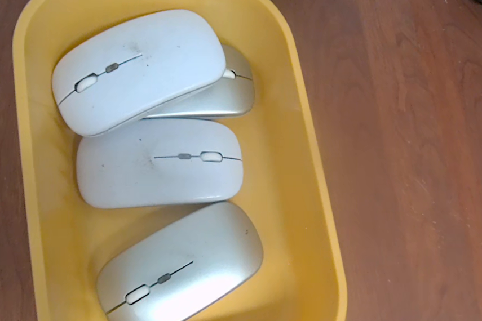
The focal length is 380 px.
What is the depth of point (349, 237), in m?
0.31
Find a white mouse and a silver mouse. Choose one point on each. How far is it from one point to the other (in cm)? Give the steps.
White mouse: pixel (154, 59), depth ~ 23.9 cm
Silver mouse: pixel (199, 258), depth ~ 24.7 cm
Offset in the image plane ~ 12.2 cm
Depth offset = 24.7 - 23.9 = 0.8 cm
Distance = sqrt(offset in the image plane**2 + depth offset**2) = sqrt(12.2**2 + 0.8**2) = 12.2 cm
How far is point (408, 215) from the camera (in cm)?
32.7
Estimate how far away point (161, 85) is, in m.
0.24
